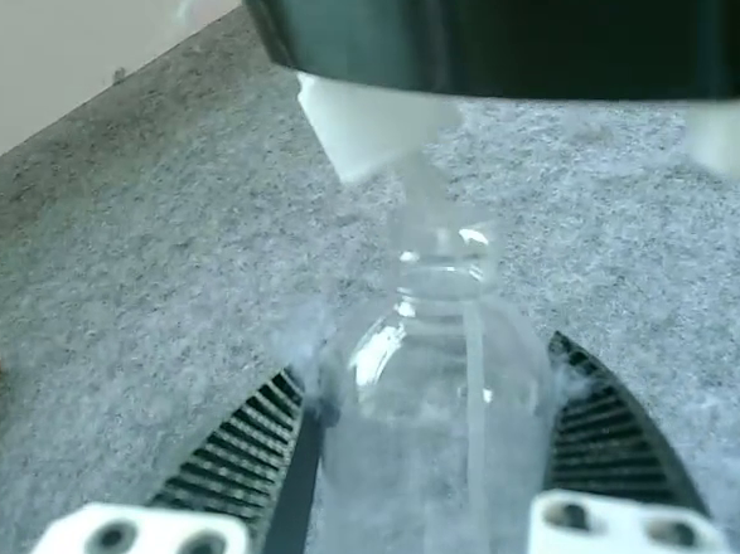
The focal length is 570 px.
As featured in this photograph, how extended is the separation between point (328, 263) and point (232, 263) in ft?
0.17

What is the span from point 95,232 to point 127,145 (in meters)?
0.09

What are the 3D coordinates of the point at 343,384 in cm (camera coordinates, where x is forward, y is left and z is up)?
(10.1, 0.5, -1.9)

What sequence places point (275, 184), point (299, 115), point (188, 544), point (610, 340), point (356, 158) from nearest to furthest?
1. point (188, 544)
2. point (356, 158)
3. point (610, 340)
4. point (275, 184)
5. point (299, 115)

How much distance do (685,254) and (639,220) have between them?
2.5 centimetres

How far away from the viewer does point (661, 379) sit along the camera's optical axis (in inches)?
8.06

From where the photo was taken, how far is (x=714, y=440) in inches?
7.39

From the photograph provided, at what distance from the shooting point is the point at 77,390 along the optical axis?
0.26m

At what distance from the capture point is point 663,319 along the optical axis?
8.65 inches

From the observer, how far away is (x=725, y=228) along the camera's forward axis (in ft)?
0.79

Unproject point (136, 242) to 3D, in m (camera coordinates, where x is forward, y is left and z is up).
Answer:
(0.318, 0.130, 0.019)

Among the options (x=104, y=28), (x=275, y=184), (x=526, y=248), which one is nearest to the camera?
(x=526, y=248)

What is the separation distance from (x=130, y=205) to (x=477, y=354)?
0.30m

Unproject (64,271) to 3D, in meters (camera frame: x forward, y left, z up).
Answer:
(0.315, 0.169, 0.003)

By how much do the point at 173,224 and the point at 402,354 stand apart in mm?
257

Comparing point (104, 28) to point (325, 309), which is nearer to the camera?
point (325, 309)

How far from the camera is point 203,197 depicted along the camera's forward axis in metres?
0.33

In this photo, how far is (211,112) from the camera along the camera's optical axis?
394 mm

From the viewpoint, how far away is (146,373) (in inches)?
10.07

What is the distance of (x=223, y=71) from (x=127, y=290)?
0.21 meters

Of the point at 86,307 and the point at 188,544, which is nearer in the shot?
the point at 188,544

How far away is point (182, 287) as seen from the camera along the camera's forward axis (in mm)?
287

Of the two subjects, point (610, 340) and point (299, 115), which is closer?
point (610, 340)
